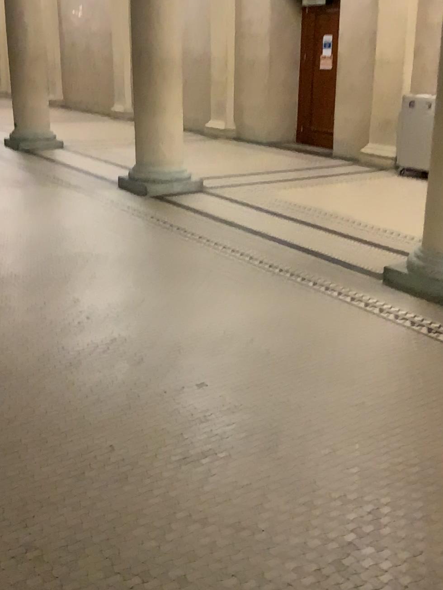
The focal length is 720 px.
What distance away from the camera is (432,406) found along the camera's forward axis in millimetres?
3134

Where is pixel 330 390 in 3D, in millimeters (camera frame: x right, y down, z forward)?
(497, 433, 3287)

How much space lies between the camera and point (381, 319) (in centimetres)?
414

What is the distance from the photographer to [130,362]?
3519 millimetres

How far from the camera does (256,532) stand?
233 centimetres

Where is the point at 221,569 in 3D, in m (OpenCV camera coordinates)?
(0.00, 0.81, 2.16)

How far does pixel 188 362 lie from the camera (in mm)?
3535

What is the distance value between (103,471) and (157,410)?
49 cm

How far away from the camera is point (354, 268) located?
4969mm

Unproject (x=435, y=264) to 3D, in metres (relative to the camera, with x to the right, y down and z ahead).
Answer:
(1.34, -0.19, 4.46)

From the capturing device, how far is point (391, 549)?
2259 millimetres

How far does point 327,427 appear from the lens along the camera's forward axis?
297 centimetres

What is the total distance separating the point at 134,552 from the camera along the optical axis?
2232 mm
